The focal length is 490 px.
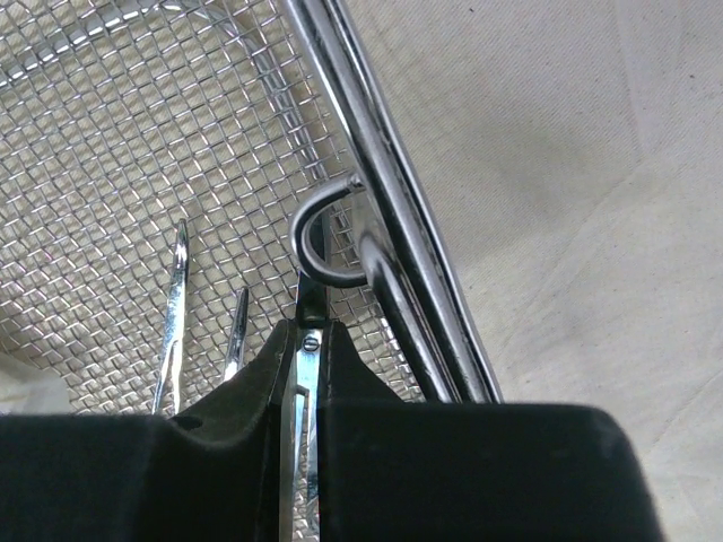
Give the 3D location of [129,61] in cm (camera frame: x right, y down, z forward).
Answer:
(-5.9, -5.3, 12.0)

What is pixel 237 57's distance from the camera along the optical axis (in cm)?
12.0

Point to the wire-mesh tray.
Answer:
[390, 204]

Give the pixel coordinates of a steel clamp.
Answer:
(305, 303)

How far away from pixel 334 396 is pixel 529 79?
3.63 inches

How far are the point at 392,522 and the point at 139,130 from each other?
12.6 cm

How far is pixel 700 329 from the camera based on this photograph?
0.518ft

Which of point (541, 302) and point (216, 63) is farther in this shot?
point (541, 302)

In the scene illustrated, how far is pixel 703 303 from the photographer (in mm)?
154

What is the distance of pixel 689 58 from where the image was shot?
0.404ft

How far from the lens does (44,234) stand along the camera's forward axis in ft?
0.458

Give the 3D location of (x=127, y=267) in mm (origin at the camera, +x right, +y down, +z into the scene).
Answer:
(-71, -1, 144)

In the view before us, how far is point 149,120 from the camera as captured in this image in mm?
126

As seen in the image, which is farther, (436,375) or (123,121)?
(123,121)

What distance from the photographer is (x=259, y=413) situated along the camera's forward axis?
0.250 feet

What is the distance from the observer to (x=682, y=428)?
17.6 centimetres

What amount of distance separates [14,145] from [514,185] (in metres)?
0.138

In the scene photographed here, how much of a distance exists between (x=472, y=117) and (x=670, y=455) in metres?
0.145
